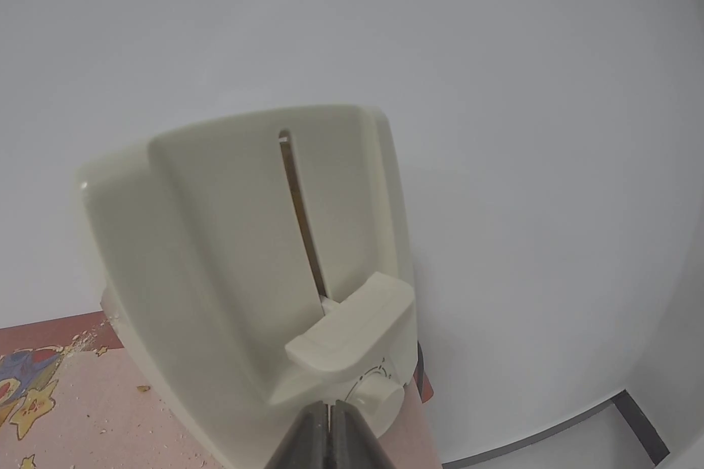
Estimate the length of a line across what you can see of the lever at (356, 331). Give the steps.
True span: about 2.5 cm
Opposite edges: (336, 305), (380, 362)
Apparent span = sqrt((380 - 336)^2 + (362 - 305)^2) = 72 px
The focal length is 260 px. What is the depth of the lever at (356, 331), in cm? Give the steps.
Distance from the camera = focal length * true span / apparent span = 260 * 2.5 / 72 = 9.0 cm
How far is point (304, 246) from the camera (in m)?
0.085
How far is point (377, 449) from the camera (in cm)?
6.5
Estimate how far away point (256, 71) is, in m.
0.209
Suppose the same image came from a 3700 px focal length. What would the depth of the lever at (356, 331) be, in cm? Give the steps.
Distance from the camera = focal length * true span / apparent span = 3700 * 2.5 / 72 = 128.5 cm
